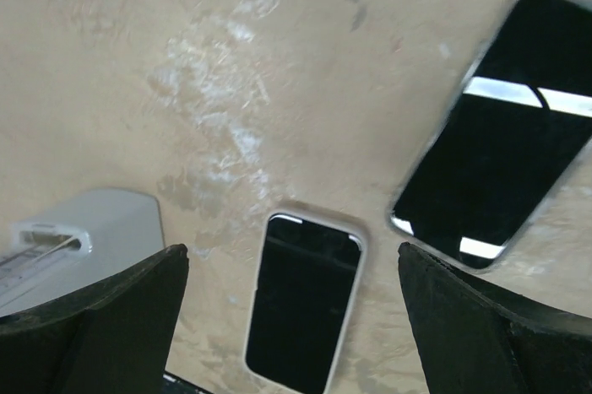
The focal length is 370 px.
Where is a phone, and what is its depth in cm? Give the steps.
Pixel: (551, 78)
Edge pixels: (461, 86), (571, 164)
Apparent size = sqrt((571 - 461)**2 + (164 - 86)**2) = 135 px
Actual size ~ 7.2 cm
Distance = focal length * actual size / apparent size = 370 * 7.2 / 135 = 19.7 cm
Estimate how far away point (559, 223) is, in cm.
21.4
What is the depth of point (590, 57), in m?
0.181
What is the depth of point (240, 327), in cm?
30.9
